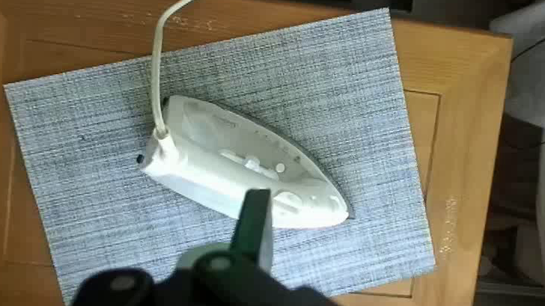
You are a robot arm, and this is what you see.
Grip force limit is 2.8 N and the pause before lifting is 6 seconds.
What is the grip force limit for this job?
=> 2.8 N.
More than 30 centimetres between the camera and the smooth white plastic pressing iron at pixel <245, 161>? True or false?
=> true
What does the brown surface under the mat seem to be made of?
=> Wood.
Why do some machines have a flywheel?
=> A flywheel stores energy as it spins, which helps keep the machine's speed steady.
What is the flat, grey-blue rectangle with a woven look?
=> A placemat.
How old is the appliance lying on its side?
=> Can't tell from the photo.
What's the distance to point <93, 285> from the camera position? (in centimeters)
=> 11.1
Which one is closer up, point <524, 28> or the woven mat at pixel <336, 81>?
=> woven mat at pixel <336, 81>
